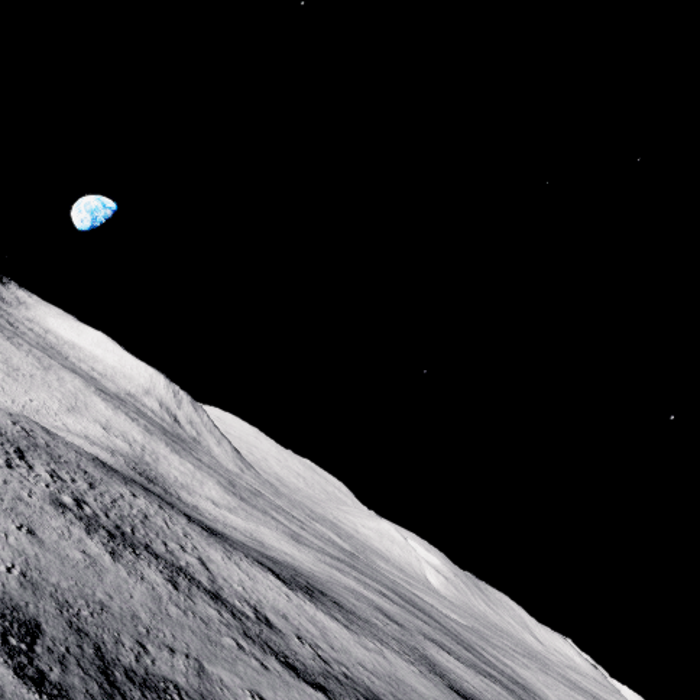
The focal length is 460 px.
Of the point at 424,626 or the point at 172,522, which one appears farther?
the point at 424,626

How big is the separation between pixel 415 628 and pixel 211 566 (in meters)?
47.7

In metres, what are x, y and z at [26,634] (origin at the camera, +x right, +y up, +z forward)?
(-9.68, -8.56, 12.54)

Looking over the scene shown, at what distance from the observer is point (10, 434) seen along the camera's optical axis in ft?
107

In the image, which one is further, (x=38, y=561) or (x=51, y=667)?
(x=38, y=561)

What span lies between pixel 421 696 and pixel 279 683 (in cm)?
1851

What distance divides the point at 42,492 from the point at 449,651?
61.4 metres

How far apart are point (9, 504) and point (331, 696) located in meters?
18.6

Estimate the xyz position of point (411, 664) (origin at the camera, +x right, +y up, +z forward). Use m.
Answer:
(5.58, -29.38, 40.45)

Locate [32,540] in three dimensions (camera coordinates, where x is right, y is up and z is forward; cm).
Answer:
(-1395, -845, 1881)

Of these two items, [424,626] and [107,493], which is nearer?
[107,493]

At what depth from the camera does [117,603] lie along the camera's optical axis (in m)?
17.9

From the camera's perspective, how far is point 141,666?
14437 millimetres

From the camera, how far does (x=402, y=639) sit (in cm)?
5039

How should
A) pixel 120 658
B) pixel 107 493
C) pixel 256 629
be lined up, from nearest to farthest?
1. pixel 120 658
2. pixel 256 629
3. pixel 107 493

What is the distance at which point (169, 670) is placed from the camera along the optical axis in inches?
599

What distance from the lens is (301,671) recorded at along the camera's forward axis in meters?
22.6

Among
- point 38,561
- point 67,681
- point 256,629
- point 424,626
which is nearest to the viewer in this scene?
point 67,681

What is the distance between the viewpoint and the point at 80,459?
38.6 meters

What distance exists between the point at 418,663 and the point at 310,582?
53.2 ft

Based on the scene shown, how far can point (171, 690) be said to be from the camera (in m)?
14.0

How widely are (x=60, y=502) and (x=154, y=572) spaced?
7090 mm

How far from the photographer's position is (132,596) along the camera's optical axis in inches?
765
